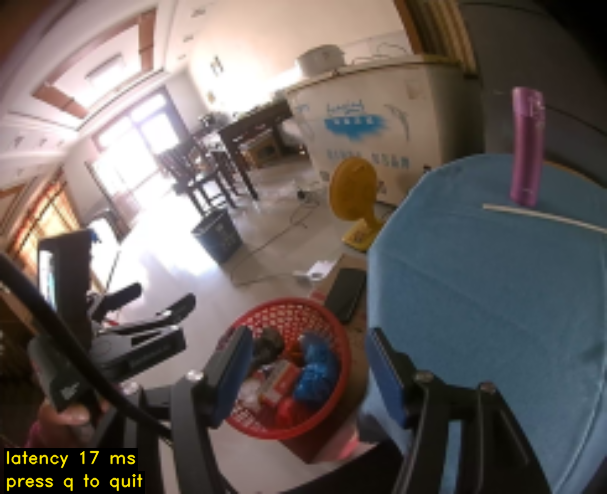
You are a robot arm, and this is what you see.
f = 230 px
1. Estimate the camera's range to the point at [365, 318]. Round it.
44 cm
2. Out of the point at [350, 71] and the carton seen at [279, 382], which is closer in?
the carton seen at [279, 382]
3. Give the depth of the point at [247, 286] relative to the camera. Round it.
131 cm
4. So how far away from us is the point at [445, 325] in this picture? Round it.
20 cm
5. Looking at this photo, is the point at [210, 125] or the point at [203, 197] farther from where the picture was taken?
the point at [210, 125]
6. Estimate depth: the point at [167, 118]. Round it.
349 cm
